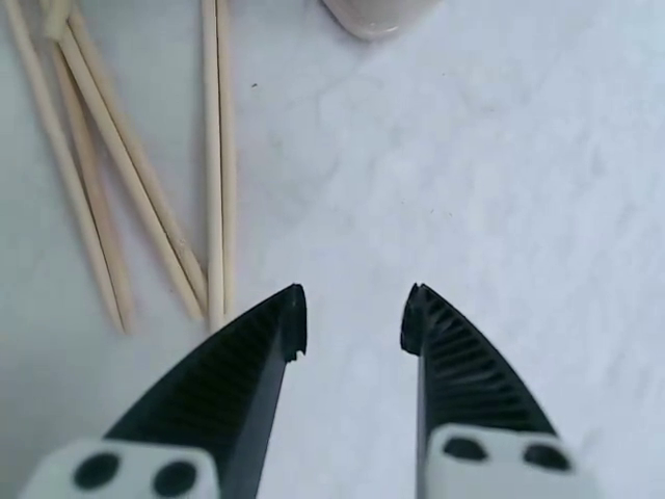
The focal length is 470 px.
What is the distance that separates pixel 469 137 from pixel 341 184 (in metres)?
0.068

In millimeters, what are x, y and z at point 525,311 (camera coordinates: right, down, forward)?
(84, 29, 219)

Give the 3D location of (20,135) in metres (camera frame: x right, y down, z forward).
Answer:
(-0.125, -0.044, 0.181)

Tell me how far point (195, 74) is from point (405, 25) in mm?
101

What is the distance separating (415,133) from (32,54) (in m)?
0.162

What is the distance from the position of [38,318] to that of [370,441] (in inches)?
5.39

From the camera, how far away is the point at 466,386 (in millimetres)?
96

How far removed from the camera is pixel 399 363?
0.203 metres

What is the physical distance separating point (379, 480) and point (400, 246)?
0.098 m

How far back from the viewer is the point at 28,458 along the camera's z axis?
0.168m

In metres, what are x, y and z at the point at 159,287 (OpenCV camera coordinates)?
(-0.073, 0.015, 0.185)

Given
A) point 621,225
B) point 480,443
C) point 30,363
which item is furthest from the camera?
point 621,225

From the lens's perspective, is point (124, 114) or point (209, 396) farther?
point (124, 114)

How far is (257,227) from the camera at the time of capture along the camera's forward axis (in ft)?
0.644

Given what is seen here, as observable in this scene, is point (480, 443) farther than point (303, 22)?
No

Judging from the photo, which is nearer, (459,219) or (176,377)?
(176,377)

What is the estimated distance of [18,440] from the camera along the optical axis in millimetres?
168

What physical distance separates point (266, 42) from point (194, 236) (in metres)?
0.092

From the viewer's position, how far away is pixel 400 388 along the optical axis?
0.201 m

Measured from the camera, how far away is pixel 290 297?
0.131 meters

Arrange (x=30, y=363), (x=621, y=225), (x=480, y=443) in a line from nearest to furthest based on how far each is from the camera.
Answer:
(x=480, y=443) → (x=30, y=363) → (x=621, y=225)

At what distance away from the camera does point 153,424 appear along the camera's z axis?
85 mm

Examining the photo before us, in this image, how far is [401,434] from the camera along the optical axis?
7.80 inches
